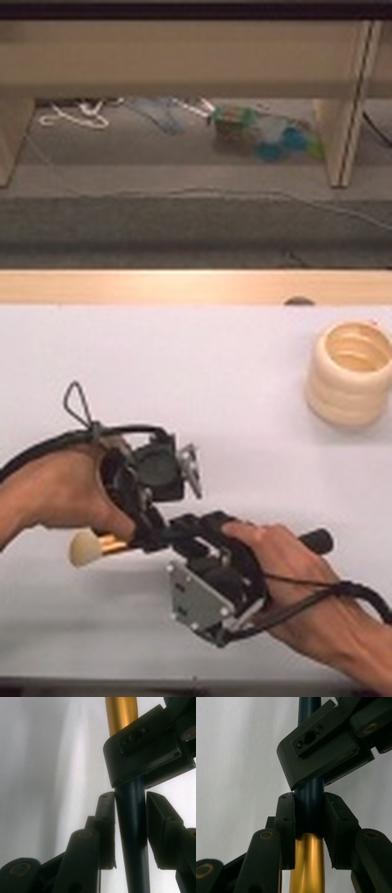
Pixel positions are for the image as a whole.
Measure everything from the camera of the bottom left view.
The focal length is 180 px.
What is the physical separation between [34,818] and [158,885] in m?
0.196

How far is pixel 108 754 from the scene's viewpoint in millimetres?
78

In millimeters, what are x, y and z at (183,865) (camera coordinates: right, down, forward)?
(31, 25, 61)

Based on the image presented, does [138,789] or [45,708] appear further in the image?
[45,708]

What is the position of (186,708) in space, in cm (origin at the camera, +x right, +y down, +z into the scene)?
(3.3, -3.2, 6.3)

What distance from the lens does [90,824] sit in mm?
77

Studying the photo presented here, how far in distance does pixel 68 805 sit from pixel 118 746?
3.22 inches

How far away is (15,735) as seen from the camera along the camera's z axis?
4.67 inches

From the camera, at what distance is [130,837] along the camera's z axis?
85 millimetres

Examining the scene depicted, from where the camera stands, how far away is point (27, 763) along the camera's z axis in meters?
0.124

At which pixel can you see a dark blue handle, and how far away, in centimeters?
[132, 852], 8.6 centimeters

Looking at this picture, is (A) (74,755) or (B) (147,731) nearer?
(B) (147,731)

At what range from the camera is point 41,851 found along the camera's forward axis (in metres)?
0.125

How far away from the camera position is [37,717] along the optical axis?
12.9 centimetres

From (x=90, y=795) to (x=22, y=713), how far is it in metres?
0.080

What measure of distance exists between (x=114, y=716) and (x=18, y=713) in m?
0.071

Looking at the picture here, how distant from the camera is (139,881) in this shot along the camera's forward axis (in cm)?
8.8

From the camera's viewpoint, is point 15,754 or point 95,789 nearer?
point 15,754
